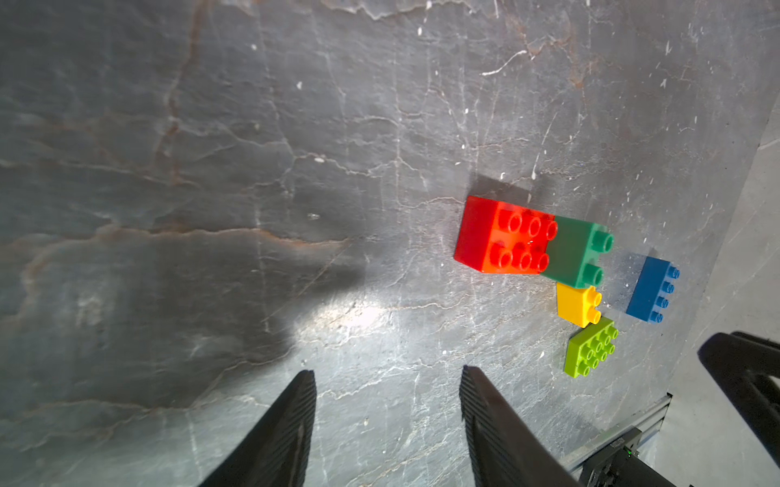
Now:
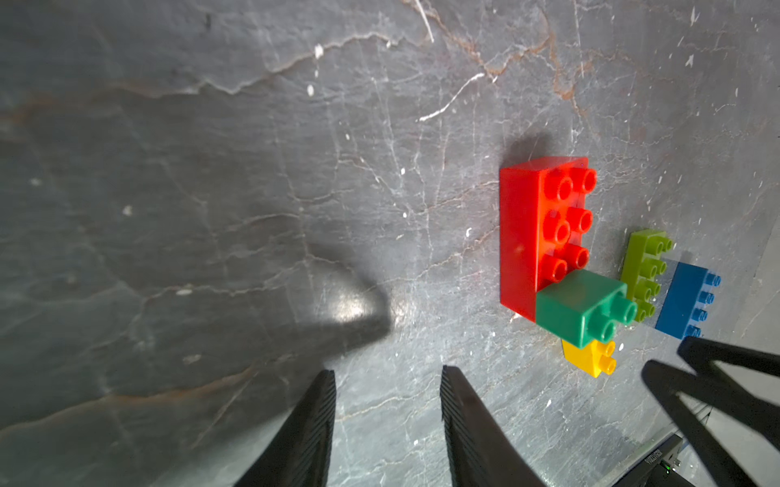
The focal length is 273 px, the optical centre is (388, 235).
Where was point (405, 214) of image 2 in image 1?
[463, 146]
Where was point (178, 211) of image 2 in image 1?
[328, 95]
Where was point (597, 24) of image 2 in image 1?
[603, 35]
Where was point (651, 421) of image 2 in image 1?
[617, 407]
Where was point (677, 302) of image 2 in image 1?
[644, 291]
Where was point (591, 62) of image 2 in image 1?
[596, 63]
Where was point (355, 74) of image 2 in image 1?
[447, 27]
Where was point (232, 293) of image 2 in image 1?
[347, 171]
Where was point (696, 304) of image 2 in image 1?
[659, 293]
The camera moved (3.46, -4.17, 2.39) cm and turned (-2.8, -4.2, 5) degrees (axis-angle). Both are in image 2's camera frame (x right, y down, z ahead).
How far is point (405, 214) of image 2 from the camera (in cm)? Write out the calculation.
Match in image 1: (463, 146)
Lens distortion: small
With the camera's turn undone = (463, 146) rotated by (2.8, 4.2, -5) degrees = (478, 121)
Parallax in y = 121 − 214 = -93 px
Pixels from centre = 121 − 235 = -114 px
Depth = (focal length × move down − pixels from centre × move ahead) / parallax = (273 × (-4.17) − (-114) × 2.39) / (-93) = (-1138.41 − (-272.46)) / (-93) = -865.95 / (-93) = 9.3 cm
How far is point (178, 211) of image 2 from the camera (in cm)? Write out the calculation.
Match in image 1: (328, 95)
Lens distortion: small, but non-square pixels can throw off triangulation
Depth by eye ≈ 6.8 cm
